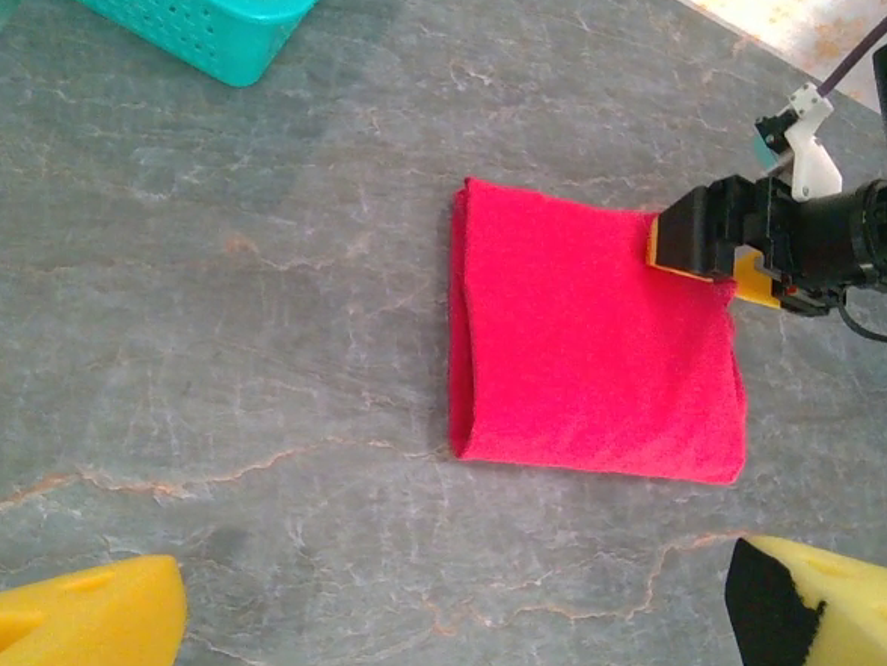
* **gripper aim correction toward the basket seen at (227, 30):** 5.0 inches left, 3.5 inches up
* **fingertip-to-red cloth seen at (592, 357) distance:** 12.0 inches
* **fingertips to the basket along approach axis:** 11.9 inches
